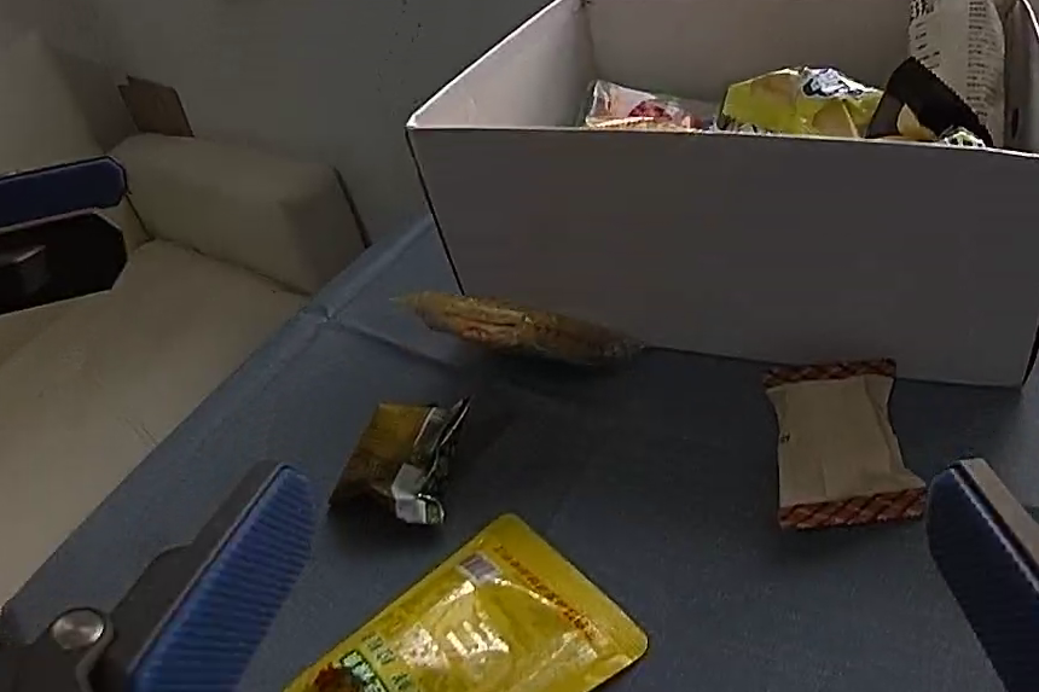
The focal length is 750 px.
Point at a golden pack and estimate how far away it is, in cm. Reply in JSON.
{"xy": [524, 331], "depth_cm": 31.6}
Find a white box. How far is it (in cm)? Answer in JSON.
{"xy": [748, 244], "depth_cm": 30.4}
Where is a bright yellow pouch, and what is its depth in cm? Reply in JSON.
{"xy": [464, 667], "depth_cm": 22.7}
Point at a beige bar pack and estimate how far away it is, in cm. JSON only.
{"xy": [839, 443], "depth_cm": 27.7}
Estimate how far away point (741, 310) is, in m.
0.33
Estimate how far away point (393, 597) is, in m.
0.27
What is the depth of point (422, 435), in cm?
30.3
